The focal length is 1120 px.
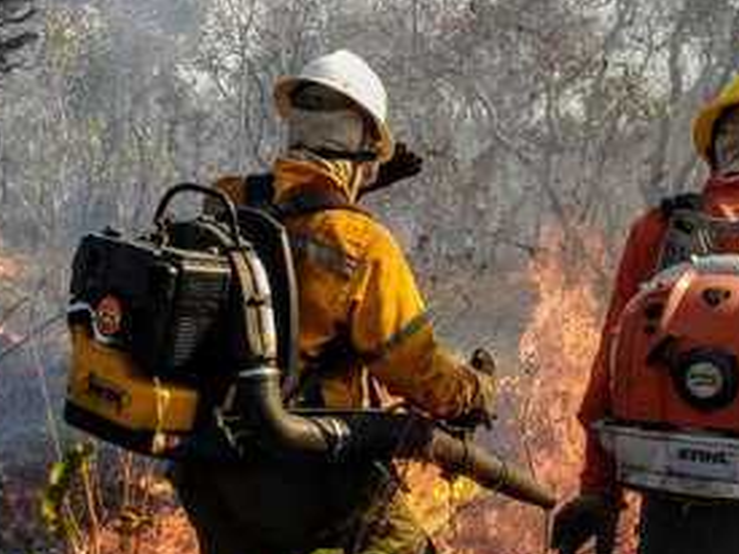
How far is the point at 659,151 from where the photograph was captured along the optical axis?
15743 millimetres

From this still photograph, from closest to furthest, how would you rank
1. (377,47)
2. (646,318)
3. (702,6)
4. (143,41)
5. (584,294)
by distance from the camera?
1. (646,318)
2. (584,294)
3. (702,6)
4. (377,47)
5. (143,41)

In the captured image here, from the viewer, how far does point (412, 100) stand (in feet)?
82.9

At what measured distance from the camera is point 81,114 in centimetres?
3062

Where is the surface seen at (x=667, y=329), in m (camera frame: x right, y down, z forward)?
(0.56, 0.10, 2.10)

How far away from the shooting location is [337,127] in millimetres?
2786

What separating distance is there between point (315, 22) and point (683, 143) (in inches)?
403

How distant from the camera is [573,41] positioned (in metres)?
18.9

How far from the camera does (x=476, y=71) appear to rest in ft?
69.8

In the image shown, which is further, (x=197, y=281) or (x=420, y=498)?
(x=420, y=498)

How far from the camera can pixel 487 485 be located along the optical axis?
2.77 m

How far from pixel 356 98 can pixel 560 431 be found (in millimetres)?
6516

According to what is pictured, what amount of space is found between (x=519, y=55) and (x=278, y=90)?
18.2 metres

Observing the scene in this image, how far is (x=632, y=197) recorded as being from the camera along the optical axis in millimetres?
30795

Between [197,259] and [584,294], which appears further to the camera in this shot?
[584,294]

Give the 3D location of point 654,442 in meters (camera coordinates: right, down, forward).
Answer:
(0.54, 0.32, 2.12)

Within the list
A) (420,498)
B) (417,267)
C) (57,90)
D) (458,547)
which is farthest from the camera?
(57,90)

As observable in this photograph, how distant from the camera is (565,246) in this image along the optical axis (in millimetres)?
16793

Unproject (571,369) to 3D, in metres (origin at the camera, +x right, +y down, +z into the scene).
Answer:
(1.81, 0.83, 9.98)

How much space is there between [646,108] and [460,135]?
14.1m

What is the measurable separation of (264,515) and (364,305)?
0.54m

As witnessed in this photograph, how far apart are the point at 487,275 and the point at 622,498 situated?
634 inches

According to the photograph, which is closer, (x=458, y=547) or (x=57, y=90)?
(x=458, y=547)
